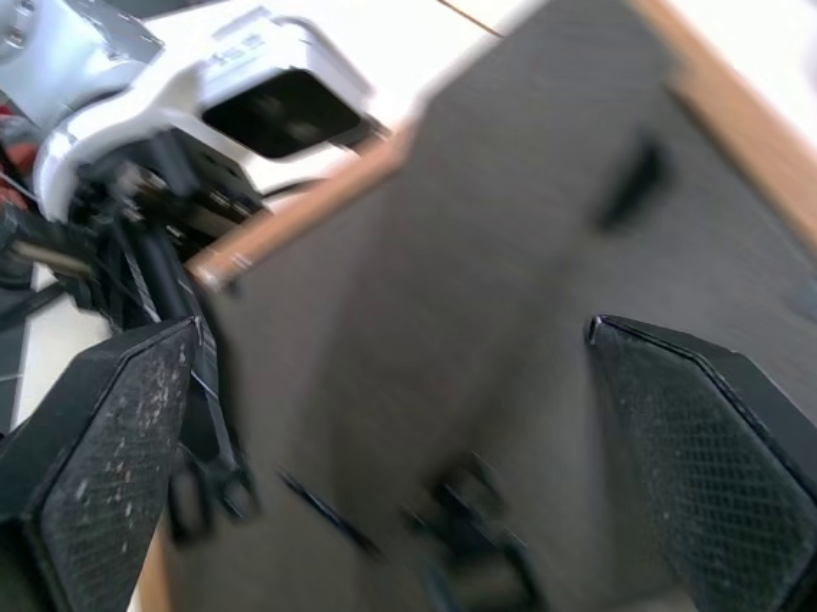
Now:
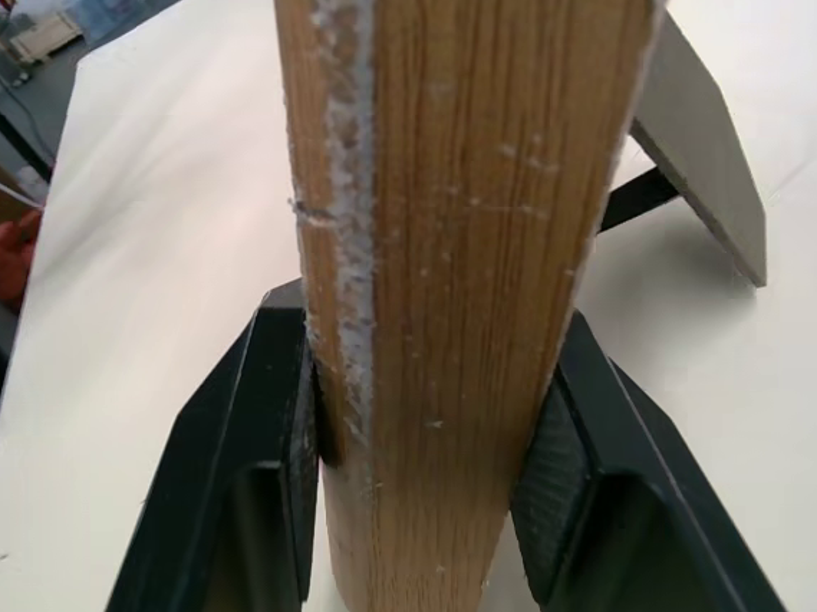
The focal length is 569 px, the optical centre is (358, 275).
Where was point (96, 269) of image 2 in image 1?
hidden
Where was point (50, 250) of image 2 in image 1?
hidden
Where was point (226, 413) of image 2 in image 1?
on the gripper
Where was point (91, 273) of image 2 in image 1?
hidden
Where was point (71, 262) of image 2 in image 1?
hidden
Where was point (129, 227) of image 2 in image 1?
hidden
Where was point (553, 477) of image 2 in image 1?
on the gripper
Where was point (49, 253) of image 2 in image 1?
hidden
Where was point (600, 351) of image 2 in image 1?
on the gripper
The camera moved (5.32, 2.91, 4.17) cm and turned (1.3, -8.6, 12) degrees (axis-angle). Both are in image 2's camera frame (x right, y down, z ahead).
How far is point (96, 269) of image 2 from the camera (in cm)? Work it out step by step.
Match in image 1: hidden, so can't triangulate
Depth ≈ 29.0 cm
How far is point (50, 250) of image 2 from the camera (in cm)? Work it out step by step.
Match in image 1: hidden, so can't triangulate
Depth ≈ 33.4 cm
